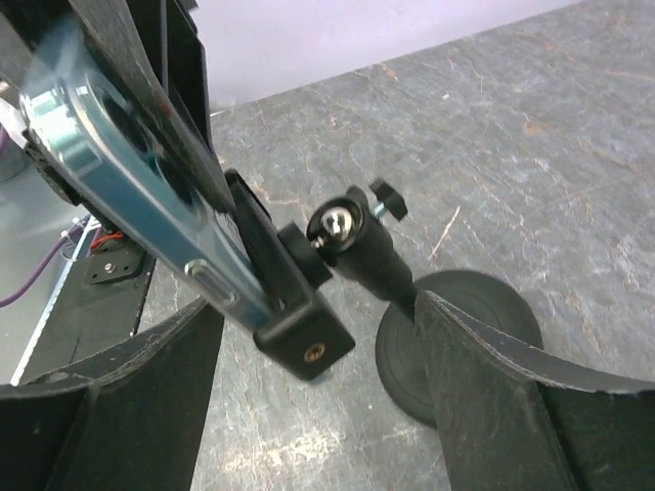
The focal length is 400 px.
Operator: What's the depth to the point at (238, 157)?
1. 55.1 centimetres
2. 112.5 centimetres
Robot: 1
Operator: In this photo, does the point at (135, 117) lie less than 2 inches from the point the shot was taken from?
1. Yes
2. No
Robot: 2
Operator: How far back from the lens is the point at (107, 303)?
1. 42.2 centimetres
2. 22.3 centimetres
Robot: 1
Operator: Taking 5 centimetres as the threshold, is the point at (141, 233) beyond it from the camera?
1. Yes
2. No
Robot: 1
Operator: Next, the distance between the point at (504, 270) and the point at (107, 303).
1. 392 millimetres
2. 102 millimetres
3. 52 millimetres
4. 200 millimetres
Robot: 1
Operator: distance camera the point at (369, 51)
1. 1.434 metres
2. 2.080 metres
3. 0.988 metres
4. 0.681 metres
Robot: 4
